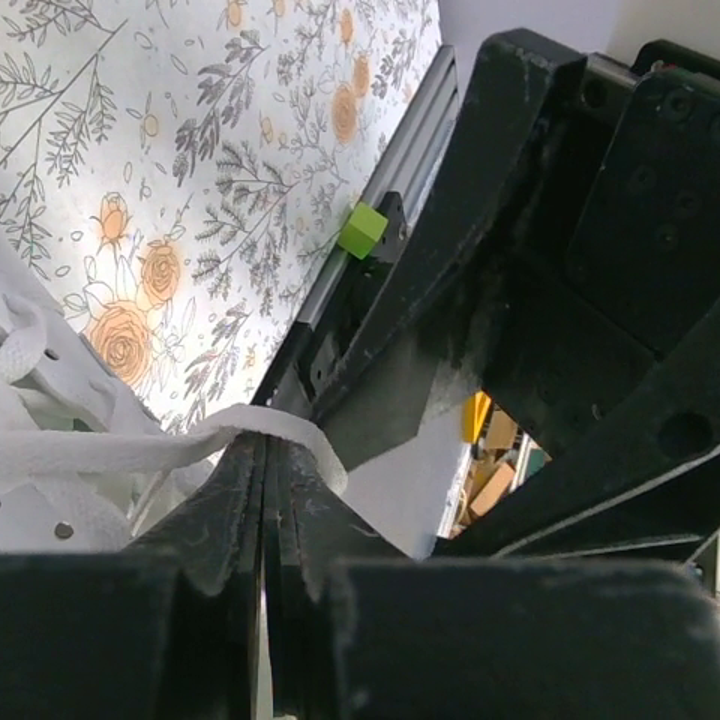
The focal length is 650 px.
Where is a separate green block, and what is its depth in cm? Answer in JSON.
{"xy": [365, 225], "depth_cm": 46.7}
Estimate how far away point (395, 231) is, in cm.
52.5
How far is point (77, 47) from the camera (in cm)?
24.1
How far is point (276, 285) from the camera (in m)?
0.397
